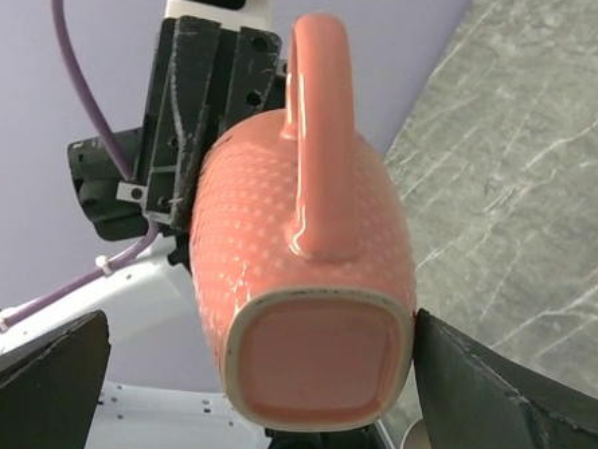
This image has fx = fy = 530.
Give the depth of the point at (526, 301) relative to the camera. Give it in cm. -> 48.1
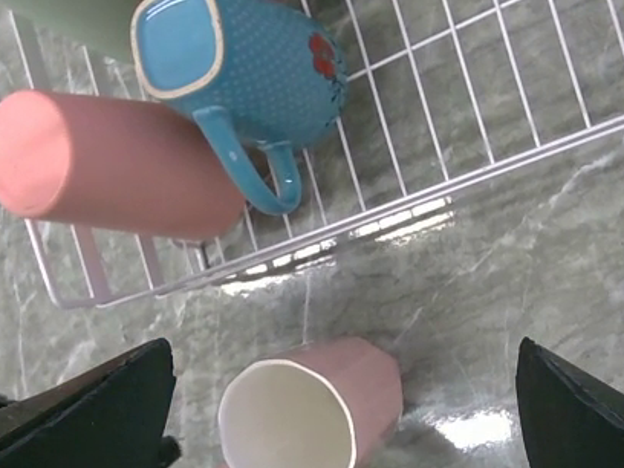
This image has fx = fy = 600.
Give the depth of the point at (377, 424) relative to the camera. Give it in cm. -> 32.1
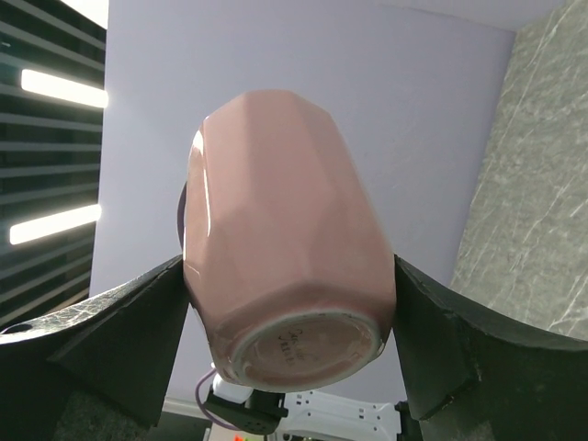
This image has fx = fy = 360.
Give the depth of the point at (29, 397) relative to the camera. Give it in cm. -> 6.3
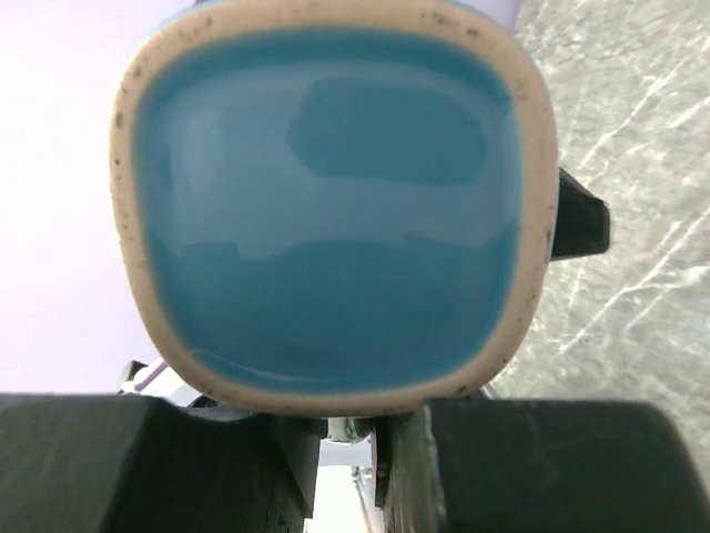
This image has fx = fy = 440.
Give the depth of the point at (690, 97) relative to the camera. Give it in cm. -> 36.1
